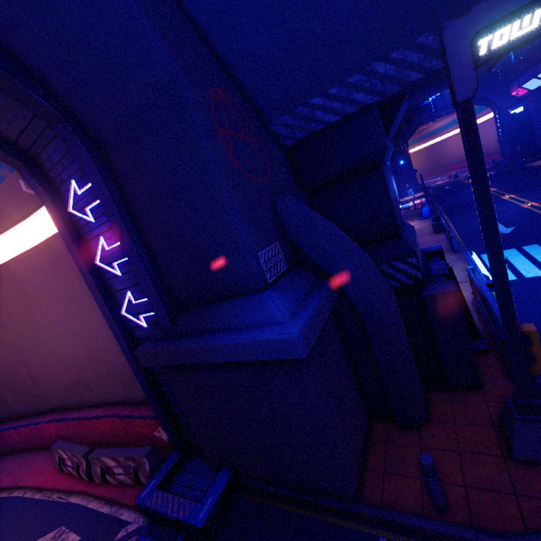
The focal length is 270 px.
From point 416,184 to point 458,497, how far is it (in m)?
51.3

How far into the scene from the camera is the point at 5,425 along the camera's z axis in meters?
12.3

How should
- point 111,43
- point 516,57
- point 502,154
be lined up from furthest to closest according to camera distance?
point 502,154 > point 516,57 > point 111,43

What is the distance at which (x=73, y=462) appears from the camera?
915cm

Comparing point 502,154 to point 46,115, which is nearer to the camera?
point 46,115

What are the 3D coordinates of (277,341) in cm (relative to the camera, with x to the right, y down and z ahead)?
(12, 114, 437)

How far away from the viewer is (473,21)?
354cm

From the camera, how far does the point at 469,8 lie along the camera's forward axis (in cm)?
449

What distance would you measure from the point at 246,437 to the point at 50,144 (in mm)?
7834

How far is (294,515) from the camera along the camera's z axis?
5.67 metres

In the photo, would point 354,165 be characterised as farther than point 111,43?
Yes

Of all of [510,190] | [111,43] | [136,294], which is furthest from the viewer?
[510,190]

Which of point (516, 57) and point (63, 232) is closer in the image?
point (63, 232)

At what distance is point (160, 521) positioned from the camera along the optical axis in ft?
21.2

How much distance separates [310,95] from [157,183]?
3.77 m

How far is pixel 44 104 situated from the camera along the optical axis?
4930 mm

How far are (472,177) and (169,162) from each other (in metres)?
5.04

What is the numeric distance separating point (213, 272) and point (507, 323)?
530 centimetres

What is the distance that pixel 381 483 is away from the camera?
214 inches

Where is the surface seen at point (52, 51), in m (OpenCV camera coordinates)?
(-3.61, -3.64, 4.49)

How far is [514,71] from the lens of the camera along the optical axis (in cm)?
3509

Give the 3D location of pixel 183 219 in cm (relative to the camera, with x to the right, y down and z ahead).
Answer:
(-169, -100, 529)

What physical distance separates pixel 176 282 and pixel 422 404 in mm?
6282
